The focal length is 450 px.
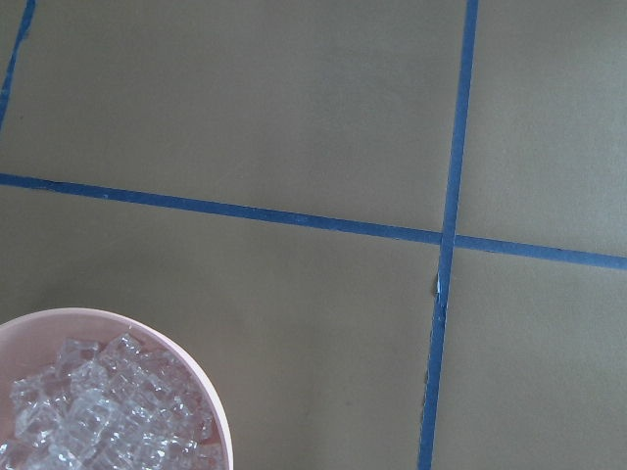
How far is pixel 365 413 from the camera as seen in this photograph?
353 millimetres

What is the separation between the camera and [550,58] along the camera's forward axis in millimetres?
396

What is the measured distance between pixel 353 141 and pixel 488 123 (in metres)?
0.116

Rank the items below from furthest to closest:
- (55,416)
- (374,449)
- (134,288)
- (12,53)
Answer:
(12,53), (134,288), (374,449), (55,416)

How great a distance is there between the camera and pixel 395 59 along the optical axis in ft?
1.312

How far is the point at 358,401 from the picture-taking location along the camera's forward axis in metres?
0.354

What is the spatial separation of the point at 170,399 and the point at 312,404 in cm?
10.7

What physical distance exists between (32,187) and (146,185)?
10.0cm

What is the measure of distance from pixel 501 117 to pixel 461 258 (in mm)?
128

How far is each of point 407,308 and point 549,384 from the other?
12.3 cm

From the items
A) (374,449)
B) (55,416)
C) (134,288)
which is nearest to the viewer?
(55,416)

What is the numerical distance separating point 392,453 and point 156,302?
22.2 centimetres

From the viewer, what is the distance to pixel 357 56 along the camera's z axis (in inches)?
15.82

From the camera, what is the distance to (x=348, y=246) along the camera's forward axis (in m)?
0.374

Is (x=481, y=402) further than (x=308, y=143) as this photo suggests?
No

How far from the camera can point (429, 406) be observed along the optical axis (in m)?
0.352

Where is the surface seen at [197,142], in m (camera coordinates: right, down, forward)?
(-0.102, -0.079, 0.394)

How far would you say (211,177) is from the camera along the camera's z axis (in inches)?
15.28

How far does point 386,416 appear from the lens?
13.85 inches

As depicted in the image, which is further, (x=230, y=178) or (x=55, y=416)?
(x=230, y=178)

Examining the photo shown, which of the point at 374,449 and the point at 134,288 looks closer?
the point at 374,449

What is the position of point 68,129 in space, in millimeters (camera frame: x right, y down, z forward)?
(-218, -92, 400)

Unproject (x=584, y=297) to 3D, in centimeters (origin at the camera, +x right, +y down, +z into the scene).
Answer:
(21.6, 5.1, 36.2)
